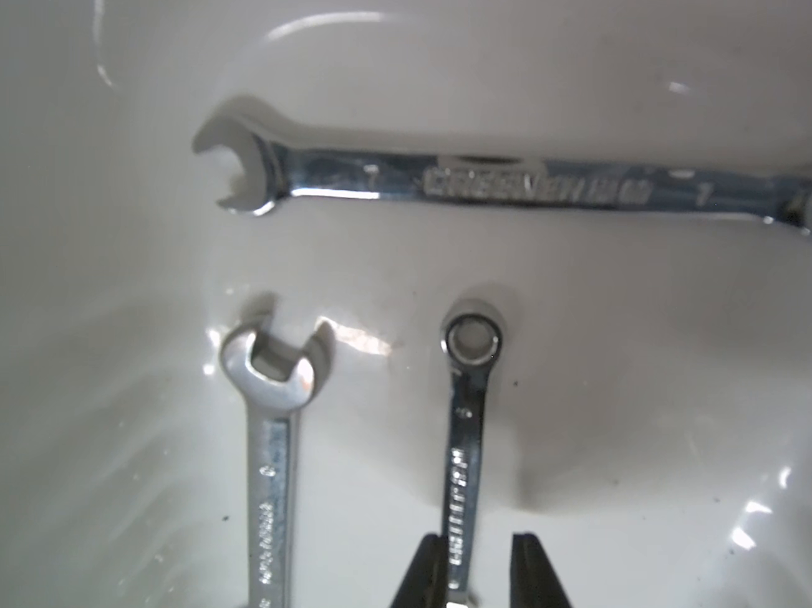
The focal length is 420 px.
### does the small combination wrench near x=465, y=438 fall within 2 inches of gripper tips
yes

